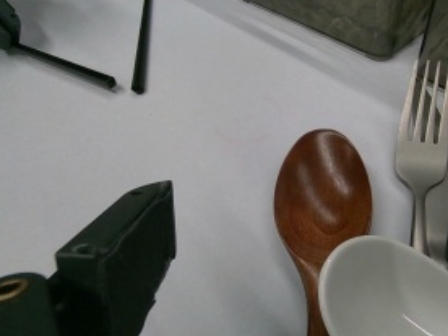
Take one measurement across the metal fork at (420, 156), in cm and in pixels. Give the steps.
Physical size ≈ 2.3 cm
Edge pixels: (397, 155), (447, 159)
Size in pixels = √((447 - 397)² + (159 - 155)²) = 50 px
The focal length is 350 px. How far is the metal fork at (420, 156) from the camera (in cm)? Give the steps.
Distance from the camera = focal length × physical size / size in pixels = 350 × 2.3 / 50 = 16.1 cm
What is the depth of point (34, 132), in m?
0.209
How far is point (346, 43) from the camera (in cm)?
23.3
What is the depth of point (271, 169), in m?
0.174
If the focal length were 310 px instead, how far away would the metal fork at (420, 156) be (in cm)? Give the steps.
Distance from the camera = focal length × physical size / size in pixels = 310 × 2.3 / 50 = 14.3 cm
